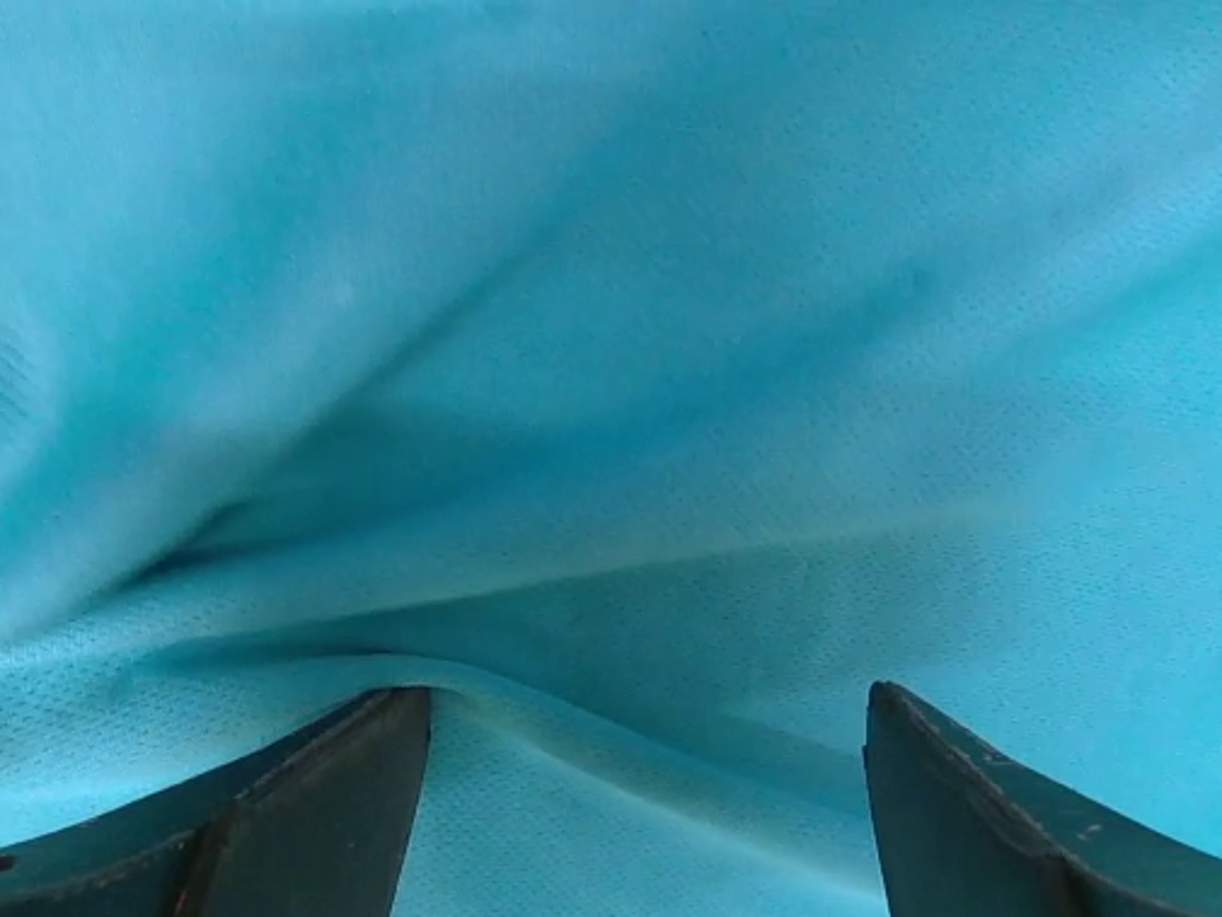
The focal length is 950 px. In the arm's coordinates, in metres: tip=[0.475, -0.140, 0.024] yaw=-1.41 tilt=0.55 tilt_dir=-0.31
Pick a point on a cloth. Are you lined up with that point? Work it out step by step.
Cloth: at (642, 376)
Going straight down, the gripper lands at: (629, 674)
Offset right in the picture ~ 0.003 m
Offset up in the picture ~ 0.049 m
Picture right, in the arm's axes = (cos(yaw), sin(yaw)) = (cos(-1.41), sin(-1.41)) = (0.160, -0.987)
Picture up, in the arm's axes = (-sin(yaw), cos(yaw)) = (0.987, 0.160)
Move = offset right * picture right + offset up * picture up = 0.003 * (0.160, -0.987) + 0.049 * (0.987, 0.160) = (0.049, 0.005) m
Goal = tip + move = (0.475, -0.140) + (0.049, 0.005) = (0.524, -0.135) m
Length of the move = sqrt(0.049**2 + 0.005**2) = 0.049 m
Lined up (within 0.02 m)? 0.049 >= 0.02, so no
